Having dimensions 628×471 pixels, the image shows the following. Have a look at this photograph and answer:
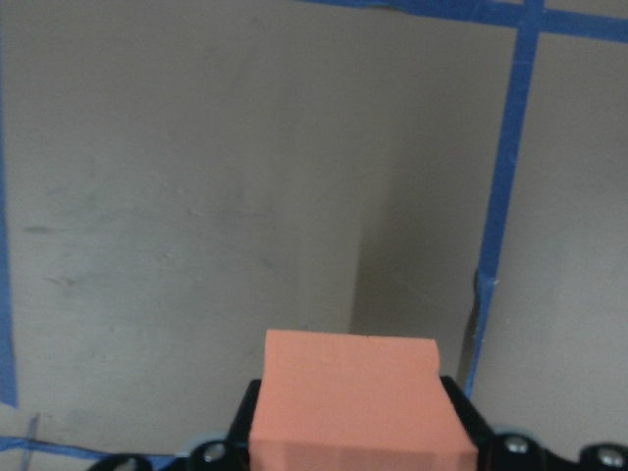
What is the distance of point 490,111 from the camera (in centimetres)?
20.8

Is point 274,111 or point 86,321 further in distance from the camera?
point 86,321

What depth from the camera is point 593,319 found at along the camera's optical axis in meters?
0.232

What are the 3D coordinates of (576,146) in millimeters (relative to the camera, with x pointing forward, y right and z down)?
(213, 122, -42)

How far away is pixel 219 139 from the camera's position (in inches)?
8.26

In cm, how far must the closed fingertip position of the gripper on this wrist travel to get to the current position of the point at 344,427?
4.0

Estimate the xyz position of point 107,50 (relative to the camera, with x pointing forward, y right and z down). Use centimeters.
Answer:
(20.1, -9.2, -8.2)

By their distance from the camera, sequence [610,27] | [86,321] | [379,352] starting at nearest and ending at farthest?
[379,352]
[610,27]
[86,321]

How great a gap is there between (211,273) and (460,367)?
0.136 meters

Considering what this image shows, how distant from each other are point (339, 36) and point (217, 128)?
0.068 meters

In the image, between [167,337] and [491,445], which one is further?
[167,337]

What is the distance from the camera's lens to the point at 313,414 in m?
0.128

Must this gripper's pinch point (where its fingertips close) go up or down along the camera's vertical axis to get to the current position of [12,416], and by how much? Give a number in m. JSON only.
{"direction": "down", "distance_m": 0.038}

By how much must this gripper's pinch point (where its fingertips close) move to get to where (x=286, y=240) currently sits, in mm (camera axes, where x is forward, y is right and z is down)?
(61, -26, -55)

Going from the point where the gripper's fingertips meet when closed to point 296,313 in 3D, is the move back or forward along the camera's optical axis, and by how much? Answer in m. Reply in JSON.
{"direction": "forward", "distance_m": 0.069}

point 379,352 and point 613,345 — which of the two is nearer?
point 379,352

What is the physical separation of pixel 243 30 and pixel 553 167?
0.155 meters

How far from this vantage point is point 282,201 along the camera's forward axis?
216 millimetres

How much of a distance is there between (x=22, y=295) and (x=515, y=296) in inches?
9.66

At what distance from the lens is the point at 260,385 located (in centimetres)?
14.3

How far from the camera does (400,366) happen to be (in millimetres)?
159

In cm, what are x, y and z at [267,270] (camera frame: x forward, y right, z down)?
(22.4, -2.4, 1.7)

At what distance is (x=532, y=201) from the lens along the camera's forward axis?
21.8cm

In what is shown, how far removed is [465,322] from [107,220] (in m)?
0.183

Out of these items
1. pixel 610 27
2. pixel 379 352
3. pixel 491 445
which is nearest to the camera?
pixel 491 445

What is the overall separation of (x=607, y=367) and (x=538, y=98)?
0.474 ft

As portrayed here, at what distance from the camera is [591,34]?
20.2 centimetres
